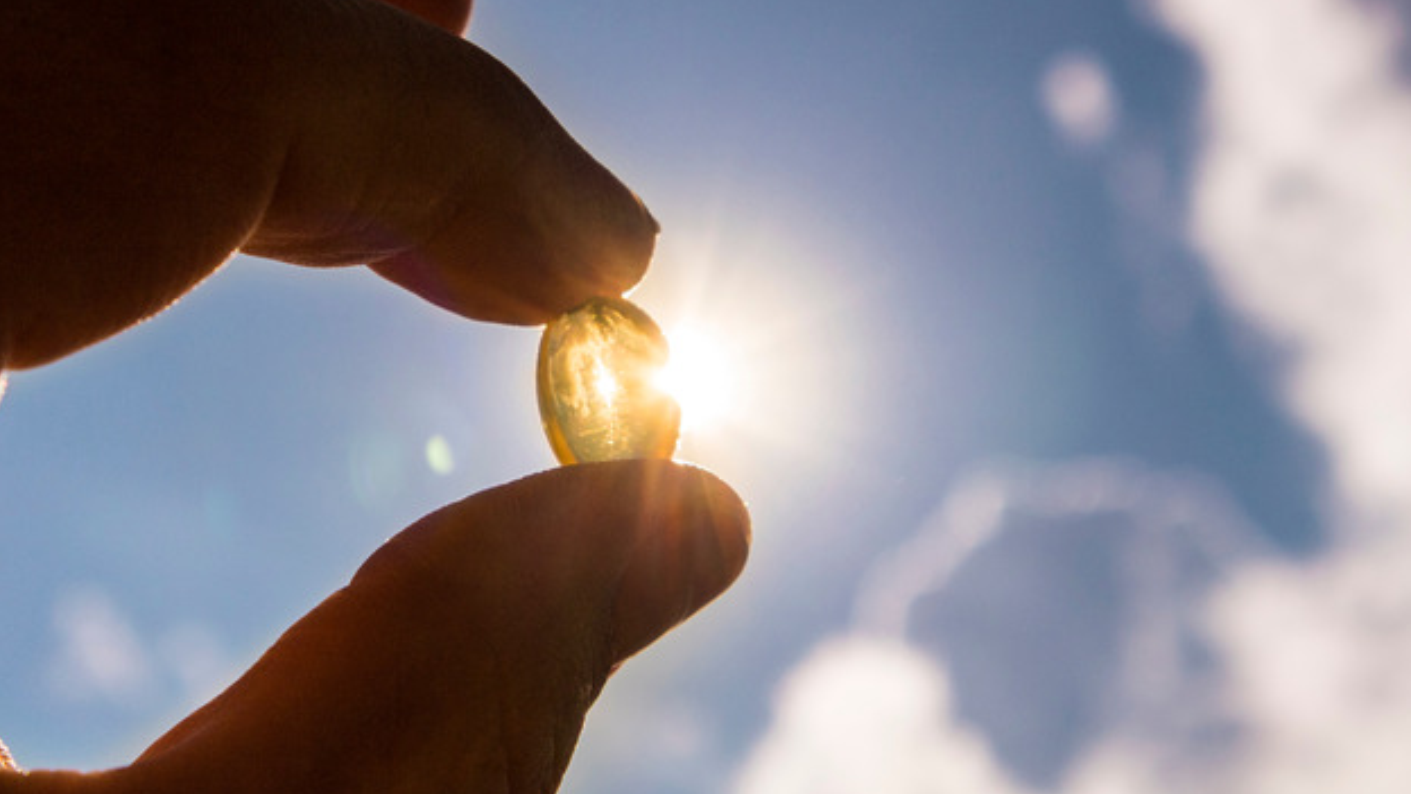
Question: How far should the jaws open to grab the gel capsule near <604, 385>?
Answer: About 1.0cm.

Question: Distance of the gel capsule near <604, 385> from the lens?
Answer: Somewhere near 9.6cm.

